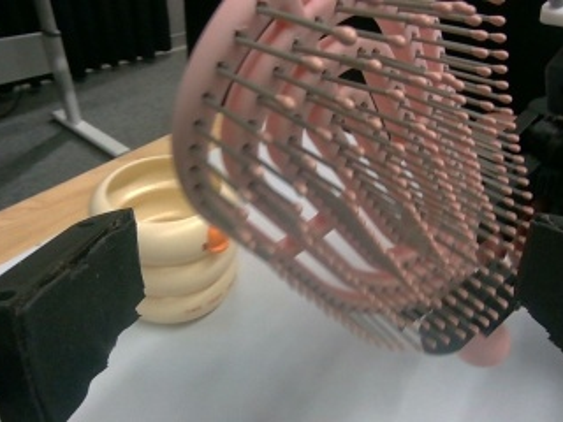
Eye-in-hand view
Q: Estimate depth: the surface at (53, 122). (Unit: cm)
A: ~171.5 centimetres
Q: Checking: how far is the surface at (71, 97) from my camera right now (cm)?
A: ~158.5 centimetres
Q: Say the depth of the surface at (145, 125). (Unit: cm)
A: ~177.5 centimetres
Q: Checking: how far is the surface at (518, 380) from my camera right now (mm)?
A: ~286 millimetres
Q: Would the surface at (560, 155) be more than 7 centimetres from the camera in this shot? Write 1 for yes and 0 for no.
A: 1
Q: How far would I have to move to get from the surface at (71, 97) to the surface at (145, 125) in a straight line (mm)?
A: ~313 millimetres
